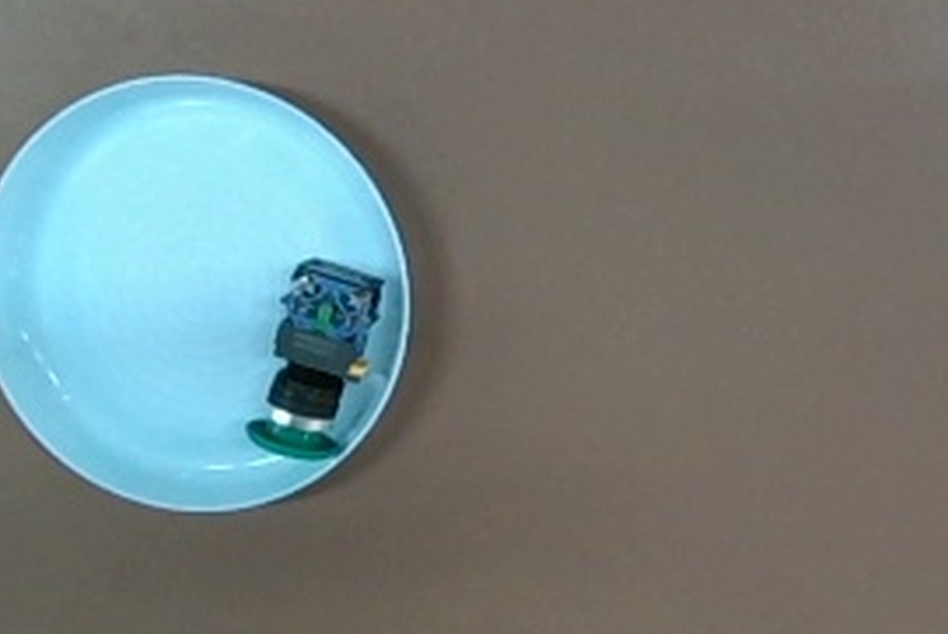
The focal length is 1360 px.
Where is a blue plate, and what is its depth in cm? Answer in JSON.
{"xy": [152, 222], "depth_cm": 58.0}
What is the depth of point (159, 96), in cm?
56.6
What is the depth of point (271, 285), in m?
0.581
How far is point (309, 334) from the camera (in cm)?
55.1
